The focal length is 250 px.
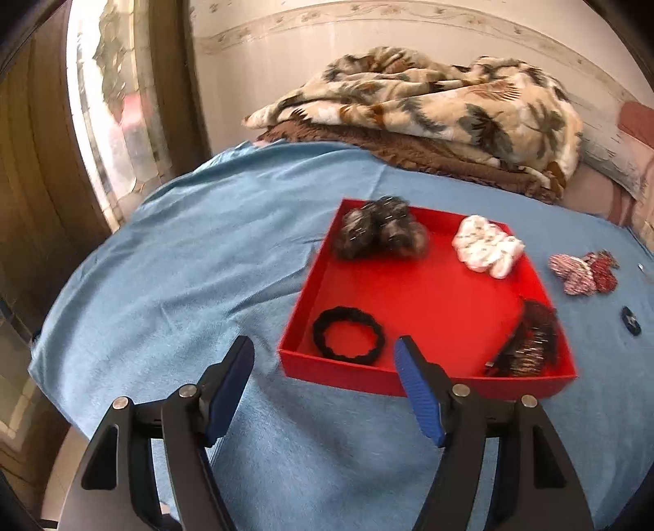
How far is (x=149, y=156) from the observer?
0.70 m

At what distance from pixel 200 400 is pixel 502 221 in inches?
18.46

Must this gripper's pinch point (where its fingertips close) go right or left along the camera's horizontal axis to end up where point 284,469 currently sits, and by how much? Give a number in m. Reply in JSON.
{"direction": "left", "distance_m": 0.024}

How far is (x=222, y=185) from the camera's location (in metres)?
0.48

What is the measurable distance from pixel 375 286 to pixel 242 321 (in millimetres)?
128

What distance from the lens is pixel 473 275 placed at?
0.25 metres

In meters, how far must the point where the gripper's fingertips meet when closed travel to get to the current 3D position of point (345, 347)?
0.06

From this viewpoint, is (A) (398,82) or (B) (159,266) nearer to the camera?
(B) (159,266)

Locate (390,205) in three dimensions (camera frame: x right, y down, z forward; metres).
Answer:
(0.075, -0.080, 0.275)

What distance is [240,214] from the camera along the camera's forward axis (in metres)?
0.37

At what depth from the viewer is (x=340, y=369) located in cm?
14.7

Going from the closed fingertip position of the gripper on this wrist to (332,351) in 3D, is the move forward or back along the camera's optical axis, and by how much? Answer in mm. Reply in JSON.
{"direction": "forward", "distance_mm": 54}

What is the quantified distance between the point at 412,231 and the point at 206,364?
234mm

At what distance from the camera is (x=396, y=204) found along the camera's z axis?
277 millimetres

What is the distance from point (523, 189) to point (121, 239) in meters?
0.88

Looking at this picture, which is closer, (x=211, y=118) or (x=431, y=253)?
(x=431, y=253)

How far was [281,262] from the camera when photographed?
0.28m

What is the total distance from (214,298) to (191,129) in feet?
3.31

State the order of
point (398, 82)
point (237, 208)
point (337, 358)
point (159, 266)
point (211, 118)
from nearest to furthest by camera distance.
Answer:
1. point (337, 358)
2. point (159, 266)
3. point (237, 208)
4. point (398, 82)
5. point (211, 118)

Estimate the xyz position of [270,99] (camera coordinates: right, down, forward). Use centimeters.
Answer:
(-22.8, -73.2, 84.5)

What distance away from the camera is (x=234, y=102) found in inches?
34.89

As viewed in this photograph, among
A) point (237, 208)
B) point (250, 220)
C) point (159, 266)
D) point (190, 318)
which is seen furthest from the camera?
point (237, 208)

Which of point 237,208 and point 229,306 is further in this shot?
point 237,208

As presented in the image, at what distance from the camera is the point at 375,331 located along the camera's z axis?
0.19 m

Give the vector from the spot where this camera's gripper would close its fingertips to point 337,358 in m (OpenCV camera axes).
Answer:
(0.009, 0.026, 0.047)

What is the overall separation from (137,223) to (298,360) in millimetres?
428

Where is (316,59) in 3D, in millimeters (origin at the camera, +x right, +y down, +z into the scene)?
(-32, -801, 681)
